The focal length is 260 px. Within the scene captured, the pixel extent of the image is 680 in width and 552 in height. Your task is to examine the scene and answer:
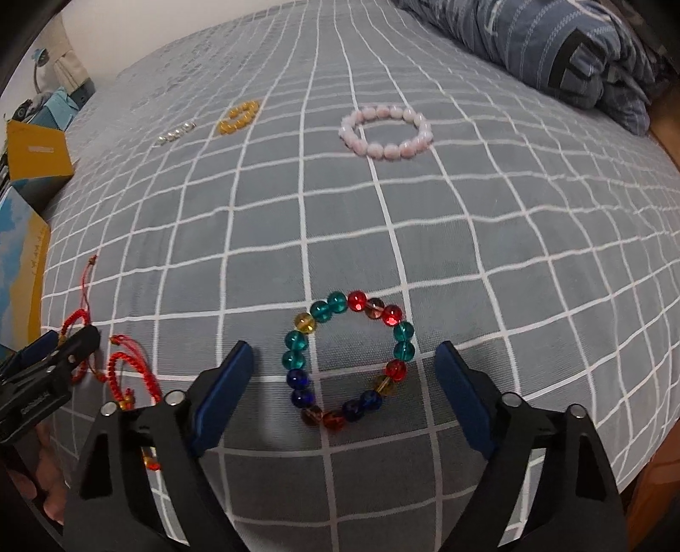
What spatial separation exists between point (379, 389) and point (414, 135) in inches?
7.24

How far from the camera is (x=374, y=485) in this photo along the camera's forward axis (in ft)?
0.284

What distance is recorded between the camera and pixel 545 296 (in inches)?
4.68

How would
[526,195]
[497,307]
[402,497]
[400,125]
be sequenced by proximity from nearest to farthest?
[402,497] → [497,307] → [526,195] → [400,125]

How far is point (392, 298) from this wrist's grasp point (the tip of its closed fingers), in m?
0.033

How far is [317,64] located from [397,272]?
14.62 inches

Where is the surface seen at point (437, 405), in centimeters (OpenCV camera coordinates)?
(4.1, 5.9, 10.5)

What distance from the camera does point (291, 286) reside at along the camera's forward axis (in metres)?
0.135

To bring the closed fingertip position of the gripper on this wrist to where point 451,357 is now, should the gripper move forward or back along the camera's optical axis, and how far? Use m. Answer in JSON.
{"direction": "back", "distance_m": 0.036}

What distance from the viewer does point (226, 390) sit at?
81mm

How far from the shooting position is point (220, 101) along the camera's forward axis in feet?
0.858

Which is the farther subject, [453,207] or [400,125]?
[400,125]

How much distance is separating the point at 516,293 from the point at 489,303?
1.9cm

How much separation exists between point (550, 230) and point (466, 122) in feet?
0.396

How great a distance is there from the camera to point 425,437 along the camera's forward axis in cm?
9.7

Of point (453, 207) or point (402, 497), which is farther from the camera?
point (453, 207)

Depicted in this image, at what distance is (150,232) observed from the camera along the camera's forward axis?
15.9 cm

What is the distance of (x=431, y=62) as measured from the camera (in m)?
0.295

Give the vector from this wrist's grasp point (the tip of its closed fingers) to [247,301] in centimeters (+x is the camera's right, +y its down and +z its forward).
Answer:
(-5.4, -2.3, 0.3)

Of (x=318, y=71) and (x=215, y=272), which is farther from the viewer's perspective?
(x=318, y=71)

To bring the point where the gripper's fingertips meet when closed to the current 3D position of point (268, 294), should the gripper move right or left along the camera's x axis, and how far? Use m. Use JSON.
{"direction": "left", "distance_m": 0.043}

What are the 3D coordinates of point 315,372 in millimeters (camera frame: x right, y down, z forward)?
(-14, 44, 115)

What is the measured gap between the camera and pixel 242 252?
0.147 m

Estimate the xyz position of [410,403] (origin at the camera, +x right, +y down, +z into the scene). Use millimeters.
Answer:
(28, 57, 106)

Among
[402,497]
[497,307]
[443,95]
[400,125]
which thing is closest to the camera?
[402,497]

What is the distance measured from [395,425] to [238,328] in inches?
3.57

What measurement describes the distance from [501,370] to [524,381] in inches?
0.59
